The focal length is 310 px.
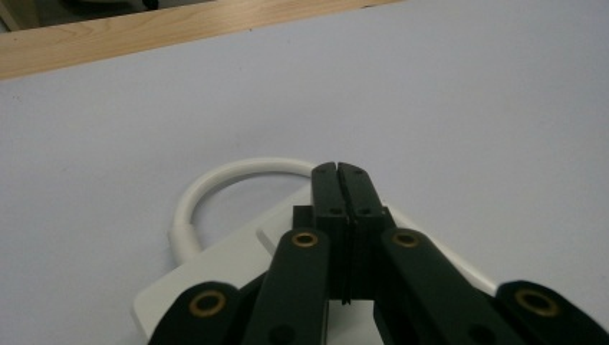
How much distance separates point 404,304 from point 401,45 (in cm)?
22.3

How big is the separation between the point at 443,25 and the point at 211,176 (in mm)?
237

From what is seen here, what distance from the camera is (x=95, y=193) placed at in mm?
140

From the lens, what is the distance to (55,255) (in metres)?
0.12

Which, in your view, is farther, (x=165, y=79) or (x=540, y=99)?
(x=540, y=99)

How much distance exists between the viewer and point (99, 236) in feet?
0.42

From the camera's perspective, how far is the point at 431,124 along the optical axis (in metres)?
0.19

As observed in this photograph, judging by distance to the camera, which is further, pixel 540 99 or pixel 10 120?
pixel 540 99

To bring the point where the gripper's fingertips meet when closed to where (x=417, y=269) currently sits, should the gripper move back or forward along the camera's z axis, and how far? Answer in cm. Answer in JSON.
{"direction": "back", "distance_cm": 5.3}

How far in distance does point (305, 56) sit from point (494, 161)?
5.38 inches

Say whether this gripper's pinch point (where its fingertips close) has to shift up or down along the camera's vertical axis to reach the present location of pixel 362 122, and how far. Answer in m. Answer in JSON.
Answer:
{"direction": "up", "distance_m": 0.037}

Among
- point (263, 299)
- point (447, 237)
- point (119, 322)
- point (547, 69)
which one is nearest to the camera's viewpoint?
point (263, 299)

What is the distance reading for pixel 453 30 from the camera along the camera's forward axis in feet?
0.85

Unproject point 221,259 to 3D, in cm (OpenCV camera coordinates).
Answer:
(-2.7, 2.8, 10.2)

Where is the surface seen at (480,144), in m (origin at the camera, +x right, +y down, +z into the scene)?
(0.102, -0.016, 0.181)

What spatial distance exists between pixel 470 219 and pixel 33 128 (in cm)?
22.3

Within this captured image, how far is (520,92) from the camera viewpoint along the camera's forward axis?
215 mm

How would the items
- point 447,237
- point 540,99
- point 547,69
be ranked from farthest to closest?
point 547,69 > point 540,99 > point 447,237

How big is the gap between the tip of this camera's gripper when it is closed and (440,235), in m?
0.06

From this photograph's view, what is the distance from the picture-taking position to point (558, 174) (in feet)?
0.56

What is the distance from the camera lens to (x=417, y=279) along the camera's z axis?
0.188 ft

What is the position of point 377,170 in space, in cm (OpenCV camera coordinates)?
(3.7, -0.1, 16.2)

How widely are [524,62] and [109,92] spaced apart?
29.2 centimetres

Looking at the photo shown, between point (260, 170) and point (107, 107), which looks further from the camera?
point (107, 107)

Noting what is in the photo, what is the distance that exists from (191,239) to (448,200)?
121mm

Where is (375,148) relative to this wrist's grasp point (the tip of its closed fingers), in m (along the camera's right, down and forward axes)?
(0.029, -0.021, 0.057)

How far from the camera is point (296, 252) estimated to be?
66mm
